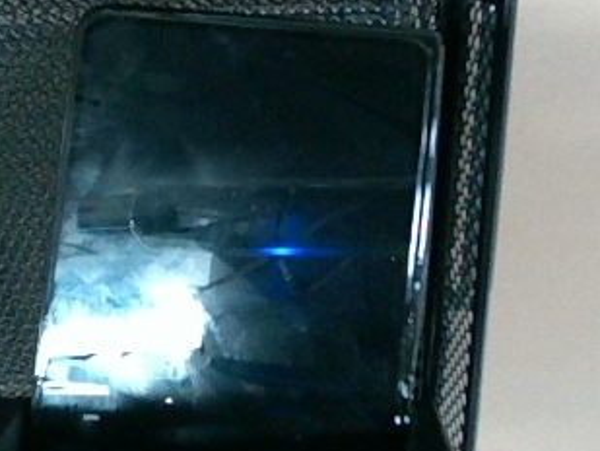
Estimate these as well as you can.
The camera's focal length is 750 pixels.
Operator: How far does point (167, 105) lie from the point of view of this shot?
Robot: 144 mm
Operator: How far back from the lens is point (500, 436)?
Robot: 403 mm
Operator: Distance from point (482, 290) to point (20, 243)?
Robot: 204 mm
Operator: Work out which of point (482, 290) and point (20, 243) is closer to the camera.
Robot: point (482, 290)
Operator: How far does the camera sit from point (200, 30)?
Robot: 142 mm
